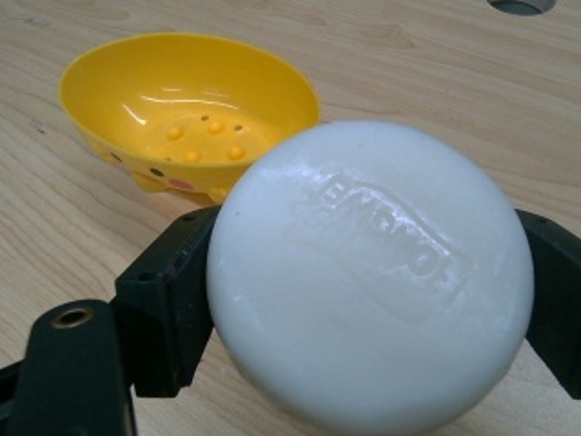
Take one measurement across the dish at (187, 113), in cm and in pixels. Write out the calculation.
Actual span ≈ 8.2 cm
Opposite edges: (109, 163), (249, 47)
Span in the image = √((249 − 109)² + (163 − 47)²) = 182 px
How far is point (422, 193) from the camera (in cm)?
7.5
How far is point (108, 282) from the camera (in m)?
0.186
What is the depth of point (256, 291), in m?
0.071
